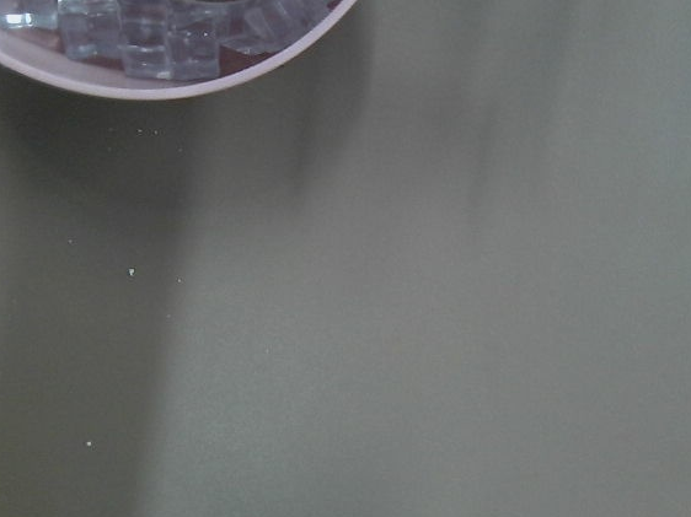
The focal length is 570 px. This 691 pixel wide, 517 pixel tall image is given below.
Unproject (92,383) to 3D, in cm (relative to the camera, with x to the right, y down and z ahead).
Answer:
(-13.7, 6.8, 30.9)

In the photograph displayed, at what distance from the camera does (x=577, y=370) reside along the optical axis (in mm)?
328

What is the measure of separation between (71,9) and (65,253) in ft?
0.41

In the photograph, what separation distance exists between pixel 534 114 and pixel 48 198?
0.855 ft

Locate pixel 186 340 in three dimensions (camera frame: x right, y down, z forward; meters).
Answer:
(-0.087, 0.045, 0.309)

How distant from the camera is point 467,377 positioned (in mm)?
324

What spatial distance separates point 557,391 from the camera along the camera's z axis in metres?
0.33

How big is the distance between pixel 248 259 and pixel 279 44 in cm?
11.8

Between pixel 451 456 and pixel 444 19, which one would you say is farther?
pixel 451 456

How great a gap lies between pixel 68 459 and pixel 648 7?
0.40 metres

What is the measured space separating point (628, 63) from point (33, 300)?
0.34 m

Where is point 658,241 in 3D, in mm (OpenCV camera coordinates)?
(177, -10, 321)

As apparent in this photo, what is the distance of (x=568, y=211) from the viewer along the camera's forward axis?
31.5 centimetres

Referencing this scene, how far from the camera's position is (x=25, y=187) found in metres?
0.29

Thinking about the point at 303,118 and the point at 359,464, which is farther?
the point at 359,464

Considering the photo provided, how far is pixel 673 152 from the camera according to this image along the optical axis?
1.034 feet

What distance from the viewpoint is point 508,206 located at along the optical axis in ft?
1.02

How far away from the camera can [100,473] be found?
316 mm

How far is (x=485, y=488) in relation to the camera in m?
0.33

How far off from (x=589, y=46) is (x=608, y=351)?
0.560 ft

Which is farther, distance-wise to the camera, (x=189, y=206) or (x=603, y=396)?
(x=603, y=396)
